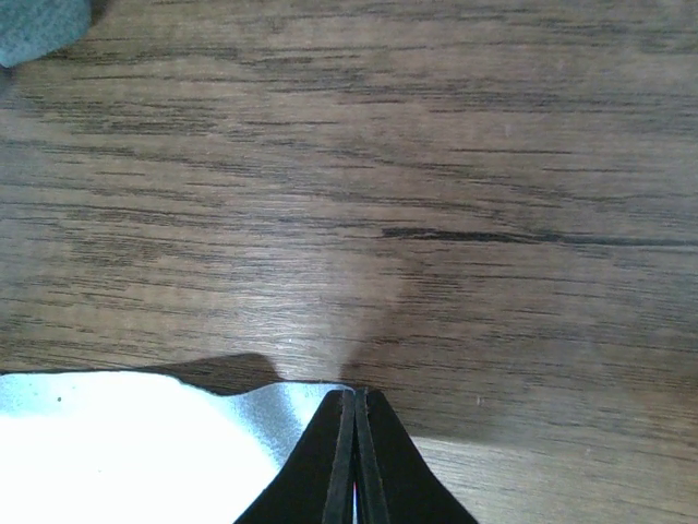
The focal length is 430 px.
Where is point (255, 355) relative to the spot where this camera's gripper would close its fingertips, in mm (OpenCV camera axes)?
(-23, -13, 3)

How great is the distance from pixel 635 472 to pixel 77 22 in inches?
5.41

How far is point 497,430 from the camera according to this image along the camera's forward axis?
9.2 cm

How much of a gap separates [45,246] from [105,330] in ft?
0.079

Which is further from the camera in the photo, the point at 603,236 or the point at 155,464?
the point at 155,464

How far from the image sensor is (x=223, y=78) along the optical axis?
8.0cm

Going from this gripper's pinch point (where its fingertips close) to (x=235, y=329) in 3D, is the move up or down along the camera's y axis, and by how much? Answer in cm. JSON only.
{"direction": "up", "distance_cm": 1.9}

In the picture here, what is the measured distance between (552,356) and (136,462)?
0.108 metres

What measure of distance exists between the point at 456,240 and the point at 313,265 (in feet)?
0.095

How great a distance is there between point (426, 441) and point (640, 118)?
76 mm

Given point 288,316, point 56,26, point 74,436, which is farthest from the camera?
point 74,436

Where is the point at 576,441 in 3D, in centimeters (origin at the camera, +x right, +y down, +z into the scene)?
(4.9, 3.8, 8.9)

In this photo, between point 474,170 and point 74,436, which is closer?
point 474,170

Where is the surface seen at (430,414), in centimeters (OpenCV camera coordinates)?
(1.8, 3.4, 9.4)

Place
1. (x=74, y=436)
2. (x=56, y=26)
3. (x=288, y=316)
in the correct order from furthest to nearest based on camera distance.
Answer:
(x=74, y=436)
(x=288, y=316)
(x=56, y=26)

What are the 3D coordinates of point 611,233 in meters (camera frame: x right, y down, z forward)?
(0.047, -0.005, 0.075)

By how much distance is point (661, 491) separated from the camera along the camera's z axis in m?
0.089

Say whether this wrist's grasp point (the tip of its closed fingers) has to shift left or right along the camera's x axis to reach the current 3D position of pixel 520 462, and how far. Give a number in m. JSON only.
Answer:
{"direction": "right", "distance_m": 0.037}

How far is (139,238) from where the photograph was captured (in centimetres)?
9.4

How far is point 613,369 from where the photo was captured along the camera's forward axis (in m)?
0.083

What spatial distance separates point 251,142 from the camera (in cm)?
8.3

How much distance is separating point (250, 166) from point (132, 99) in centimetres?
2.7

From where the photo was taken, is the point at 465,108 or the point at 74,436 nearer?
the point at 465,108

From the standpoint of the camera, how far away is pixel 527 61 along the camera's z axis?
70 mm

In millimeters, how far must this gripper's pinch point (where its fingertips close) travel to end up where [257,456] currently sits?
30

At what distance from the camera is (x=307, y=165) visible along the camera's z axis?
82 mm

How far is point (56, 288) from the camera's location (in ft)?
0.338
